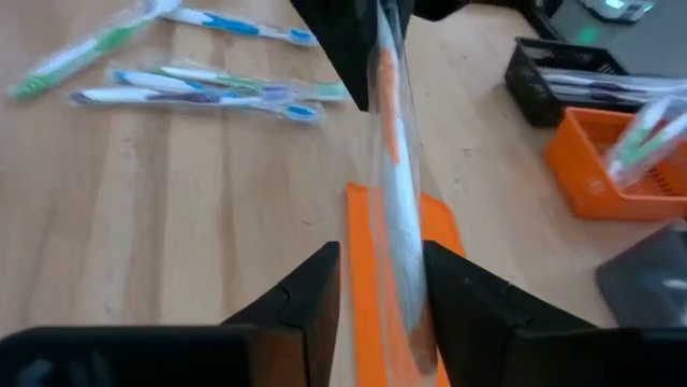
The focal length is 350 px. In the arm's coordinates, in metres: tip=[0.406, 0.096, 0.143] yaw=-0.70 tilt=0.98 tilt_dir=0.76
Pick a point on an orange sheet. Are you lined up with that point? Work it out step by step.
Orange sheet: at (440, 230)
Spot straight below the gripper: (378, 253)
Error right in the picture ≈ 0.098 m
Error up in the picture ≈ 0.101 m
Picture right, in the arm's axes = (cos(yaw), sin(yaw)) = (cos(-0.70), sin(-0.70)) = (0.765, -0.644)
Picture up, in the arm's axes = (-sin(yaw), cos(yaw)) = (0.644, 0.765)
Move = error right * picture right + error up * picture up = 0.098 * (0.765, -0.644) + 0.101 * (0.644, 0.765) = (0.140, 0.014) m
Goal = tip + move = (0.406, 0.096) + (0.140, 0.014) = (0.546, 0.110) m
Length of the move = sqrt(0.140^2 + 0.014^2) = 0.141 m
Lined up (within 0.02 m)? 0.141 >= 0.02, so no
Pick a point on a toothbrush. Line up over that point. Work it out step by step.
Toothbrush: at (232, 25)
Spot straight below the gripper: (378, 253)
Error right in the picture ≈ -0.116 m
Error up in the picture ≈ 0.325 m
Picture right, in the arm's axes = (cos(yaw), sin(yaw)) = (cos(-0.70), sin(-0.70)) = (0.765, -0.644)
Picture up, in the arm's axes = (-sin(yaw), cos(yaw)) = (0.644, 0.765)
Move = error right * picture right + error up * picture up = -0.116 * (0.765, -0.644) + 0.325 * (0.644, 0.765) = (0.121, 0.323) m
Goal = tip + move = (0.406, 0.096) + (0.121, 0.323) = (0.527, 0.419) m
Length of the move = sqrt(0.121^2 + 0.323^2) = 0.345 m
Lined up already (within 0.02 m)? 0.345 >= 0.02, so no
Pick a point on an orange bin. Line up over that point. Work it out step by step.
Orange bin: at (652, 200)
Spot straight below the gripper: (378, 253)
Error right in the picture ≈ 0.288 m
Error up in the picture ≈ 0.127 m
Picture right, in the arm's axes = (cos(yaw), sin(yaw)) = (cos(-0.70), sin(-0.70)) = (0.765, -0.644)
Picture up, in the arm's axes = (-sin(yaw), cos(yaw)) = (0.644, 0.765)
Move = error right * picture right + error up * picture up = 0.288 * (0.765, -0.644) + 0.127 * (0.644, 0.765) = (0.302, -0.088) m
Goal = tip + move = (0.406, 0.096) + (0.302, -0.088) = (0.708, 0.008) m
Length of the move = sqrt(0.302^2 + (-0.088)^2) = 0.315 m
Lined up already (within 0.02 m)? 0.315 >= 0.02, so no
